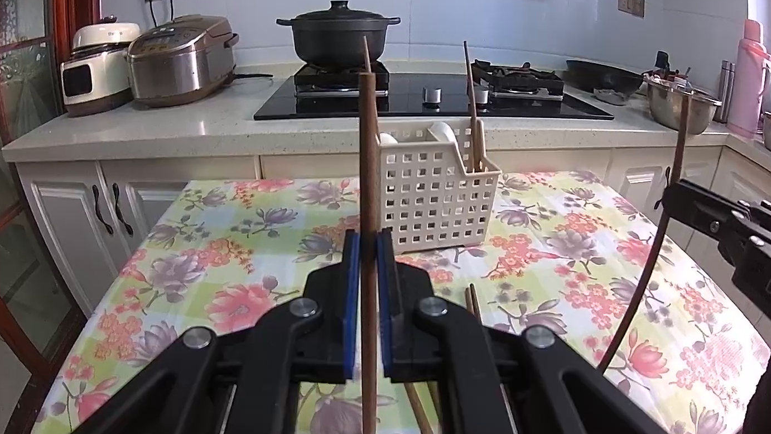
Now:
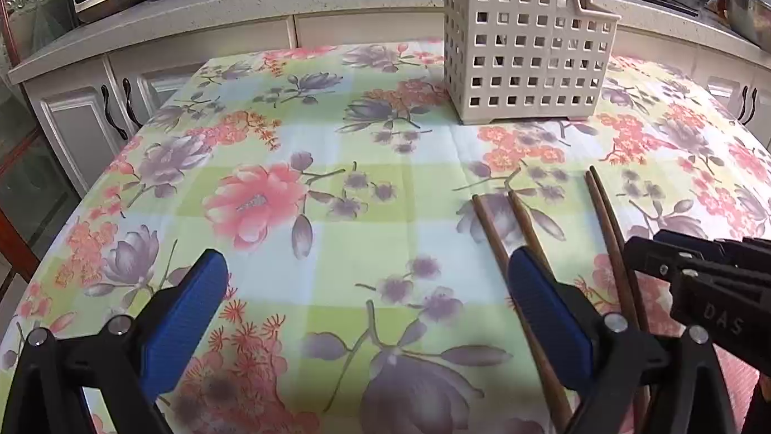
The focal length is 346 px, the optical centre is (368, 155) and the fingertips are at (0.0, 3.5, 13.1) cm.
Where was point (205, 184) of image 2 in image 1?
[204, 295]
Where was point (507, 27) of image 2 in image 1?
[409, 193]
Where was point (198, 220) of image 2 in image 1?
[203, 320]
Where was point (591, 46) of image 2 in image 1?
[477, 196]
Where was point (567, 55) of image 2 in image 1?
[457, 205]
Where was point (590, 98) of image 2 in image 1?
[480, 229]
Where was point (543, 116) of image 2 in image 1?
[442, 246]
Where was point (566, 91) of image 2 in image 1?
[459, 228]
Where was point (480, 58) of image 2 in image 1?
[390, 214]
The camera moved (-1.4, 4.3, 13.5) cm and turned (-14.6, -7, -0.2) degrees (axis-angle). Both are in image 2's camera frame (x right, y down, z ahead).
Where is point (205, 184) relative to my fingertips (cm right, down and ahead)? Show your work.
Match in image 1: (204, 295)
Lens distortion: too large to triangulate
Depth by eye ~ 24.6 cm
Right of the camera ~ -12.6 cm
Down from the camera ~ 2.2 cm
Offset = (right, down, depth) - fingertips = (-12.6, 2.2, 24.6) - (0.0, 3.5, 13.1) = (-12.6, -1.3, 11.5) cm
Between the fingers? no
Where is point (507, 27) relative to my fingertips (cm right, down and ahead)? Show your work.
Match in image 1: (409, 193)
Lens distortion: too large to triangulate
Depth by eye ~ 23.2 cm
Right of the camera ~ 10.4 cm
Down from the camera ~ -9.6 cm
Offset = (right, down, depth) - fingertips = (10.4, -9.6, 23.2) - (0.0, 3.5, 13.1) = (10.4, -13.1, 10.1) cm
Between the fingers? no
